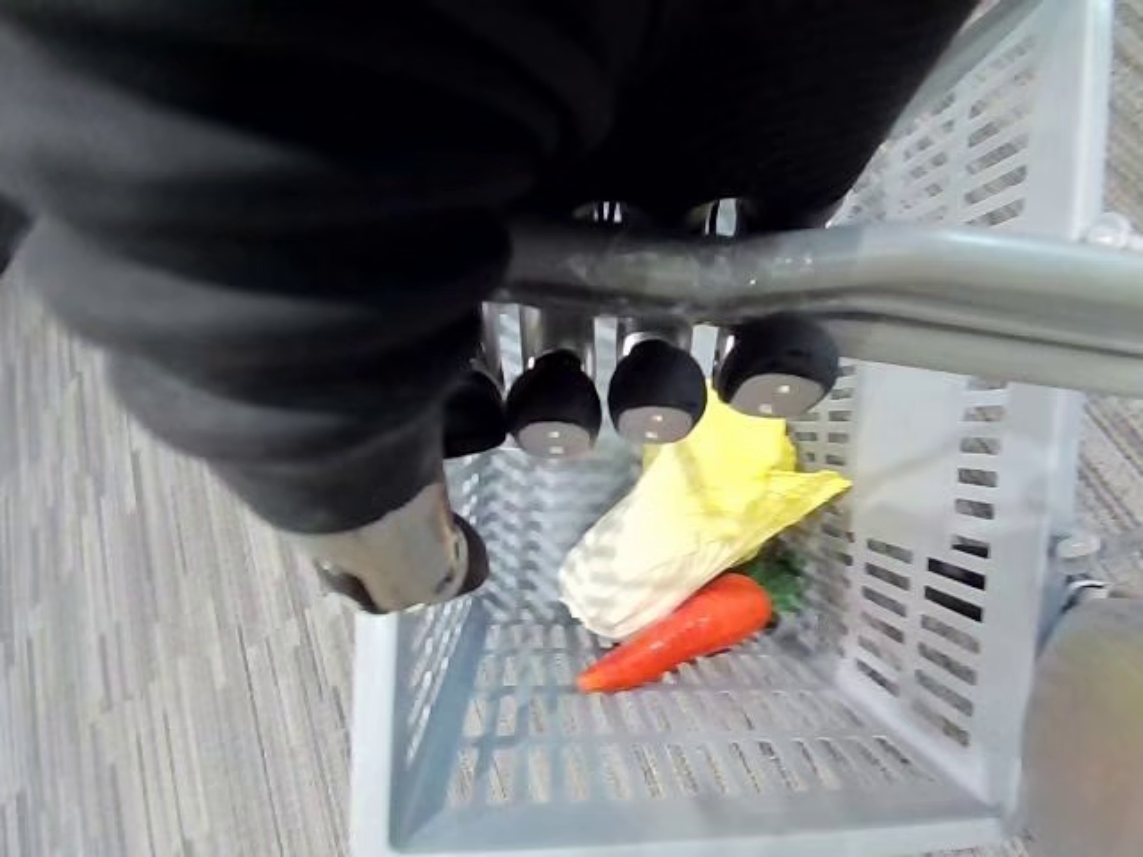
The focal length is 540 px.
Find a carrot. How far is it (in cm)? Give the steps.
Location: (727, 611)
Edge pixels: (596, 692), (761, 589)
Apparent size = sqrt((761 - 596)**2 + (692 - 589)**2) = 195 px
True size ~ 10.9 cm
Distance from the camera = focal length * true size / apparent size = 540 * 10.9 / 195 = 30.2 cm
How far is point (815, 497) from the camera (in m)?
0.295
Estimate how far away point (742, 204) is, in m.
0.076
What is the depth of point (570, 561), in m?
0.326
